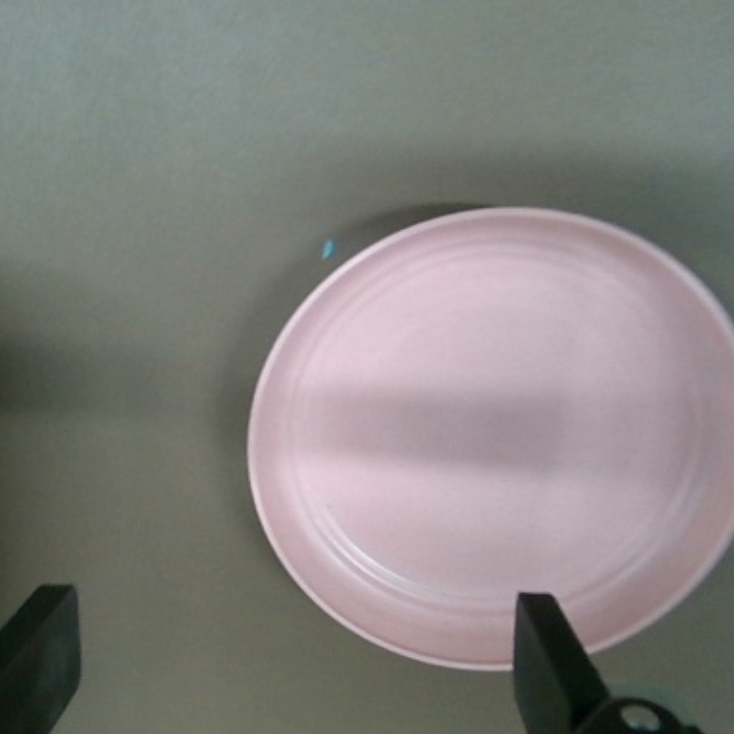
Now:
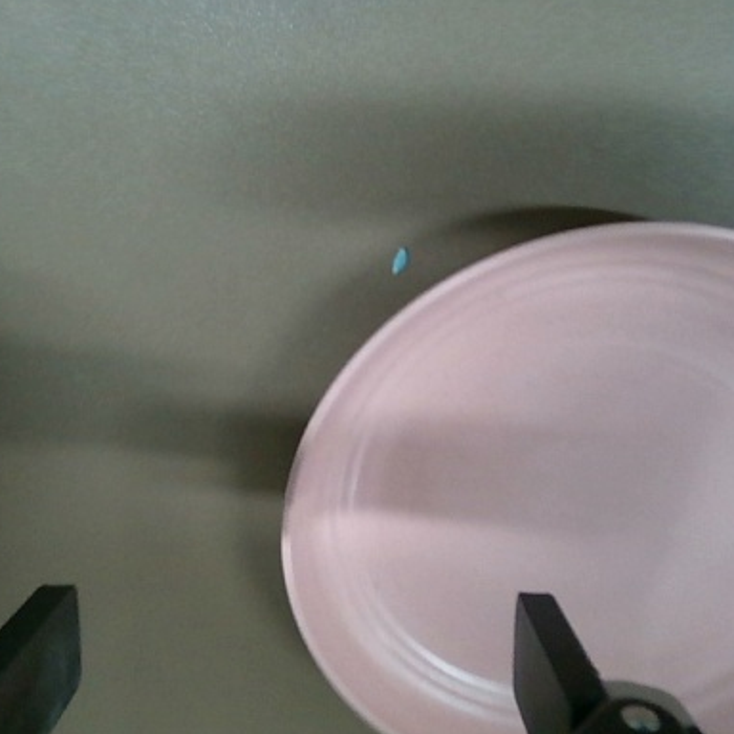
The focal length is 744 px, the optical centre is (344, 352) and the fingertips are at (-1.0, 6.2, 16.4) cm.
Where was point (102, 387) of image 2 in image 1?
[113, 361]
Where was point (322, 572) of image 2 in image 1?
[284, 499]
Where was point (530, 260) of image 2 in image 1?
[420, 240]
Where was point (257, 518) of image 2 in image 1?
[234, 463]
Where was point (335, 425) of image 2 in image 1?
[281, 383]
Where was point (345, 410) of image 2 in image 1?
[288, 369]
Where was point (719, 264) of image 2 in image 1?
[562, 240]
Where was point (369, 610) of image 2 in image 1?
[326, 528]
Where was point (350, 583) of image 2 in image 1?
[310, 509]
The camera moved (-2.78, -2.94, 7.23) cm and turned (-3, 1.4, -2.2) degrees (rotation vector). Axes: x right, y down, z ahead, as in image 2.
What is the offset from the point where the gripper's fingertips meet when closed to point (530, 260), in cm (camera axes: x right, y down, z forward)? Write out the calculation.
Same point in image 1: (420, 240)
Lens distortion: small
Corrected for the turn = (420, 240) rotated by (3, -1.4, 2.2) degrees = (407, 203)
Disparity in x = 407 - 530 = -123 px
Pixels from centre = 407 - 344 = 63 px
Depth = (focal length · move right - pixels from centre · move ahead) / disparity = (744 · (-2.78) - 63 · 7.23) / (-123) = (-2068.32 - 455.49) / (-123) = -2523.81 / (-123) = 20.5 cm
Right of the camera = (x - centre x) · depth / focal length = (530 - 344) · 20.5 / 744 = 5.1 cm
Down from the camera = (y - centre y) · depth / focal length = (260 - 352) · 20.5 / 744 = -2.5 cm
Offset = (right, down, depth) - fingertips = (5.1, -2.5, 20.5) - (-1.0, 6.2, 16.4) = (6.1, -8.7, 4.1) cm
Between the fingers? no
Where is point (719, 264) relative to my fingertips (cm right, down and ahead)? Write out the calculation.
Same point in image 1: (562, 240)
Lens distortion: small
Corrected for the turn = (562, 240) rotated by (3, -1.4, 2.2) degrees = (549, 209)
Disparity in x = 549 - 719 = -170 px
Pixels from centre = 549 - 344 = 205 px
Depth = (focal length · move right - pixels from centre · move ahead) / disparity = (744 · (-2.78) - 205 · 7.23) / (-170) = (-2068.32 - 1482.15) / (-170) = -3550.47 / (-170) = 20.9 cm
Right of the camera = (x - centre x) · depth / focal length = (719 - 344) · 20.9 / 744 = 10.5 cm
Down from the camera = (y - centre y) · depth / focal length = (264 - 352) · 20.9 / 744 = -2.5 cm
Offset = (right, down, depth) - fingertips = (10.5, -2.5, 20.9) - (-1.0, 6.2, 16.4) = (11.5, -8.7, 4.5) cm
Between the fingers? no
